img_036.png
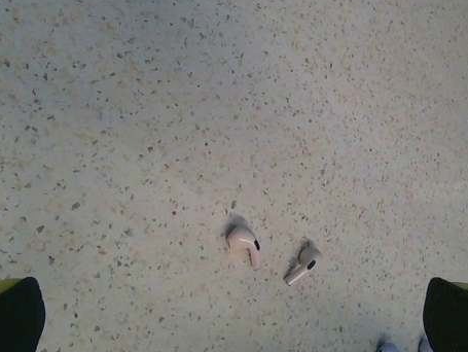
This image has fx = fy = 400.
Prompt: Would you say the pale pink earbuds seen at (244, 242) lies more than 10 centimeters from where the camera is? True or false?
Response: true

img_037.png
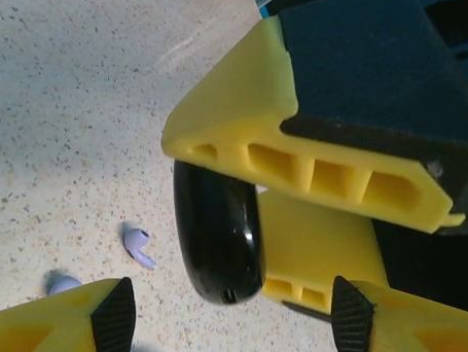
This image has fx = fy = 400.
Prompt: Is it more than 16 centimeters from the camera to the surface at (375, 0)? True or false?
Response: false

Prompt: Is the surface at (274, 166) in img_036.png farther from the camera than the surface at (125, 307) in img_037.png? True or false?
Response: true

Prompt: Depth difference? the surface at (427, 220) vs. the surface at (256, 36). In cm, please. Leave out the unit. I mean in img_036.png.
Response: 11.6

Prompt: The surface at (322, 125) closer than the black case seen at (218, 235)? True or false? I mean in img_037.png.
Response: true

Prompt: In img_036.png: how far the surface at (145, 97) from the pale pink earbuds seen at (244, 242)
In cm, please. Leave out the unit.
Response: 10.3

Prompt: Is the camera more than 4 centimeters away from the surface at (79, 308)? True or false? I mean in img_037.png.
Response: true

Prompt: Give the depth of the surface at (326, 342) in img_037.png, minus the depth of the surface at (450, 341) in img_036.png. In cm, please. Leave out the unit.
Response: 34.8

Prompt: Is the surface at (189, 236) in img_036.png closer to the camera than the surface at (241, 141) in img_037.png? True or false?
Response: false

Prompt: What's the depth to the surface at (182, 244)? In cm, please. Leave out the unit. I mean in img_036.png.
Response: 23.0

